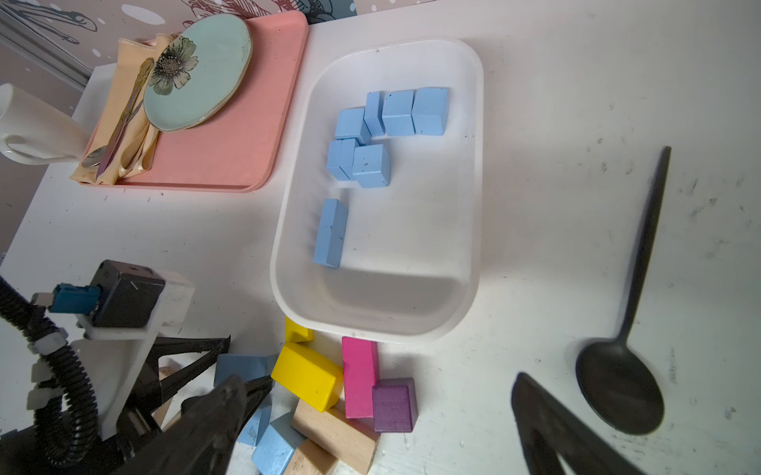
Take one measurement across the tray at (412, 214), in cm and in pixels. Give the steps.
Physical size ≈ 24.6 cm
Edge pixels: (373, 340), (381, 46)
Size in the image = √((381 - 373)² + (340 - 46)²) = 294 px
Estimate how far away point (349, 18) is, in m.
0.37
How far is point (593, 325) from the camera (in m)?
0.20
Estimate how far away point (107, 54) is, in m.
0.53
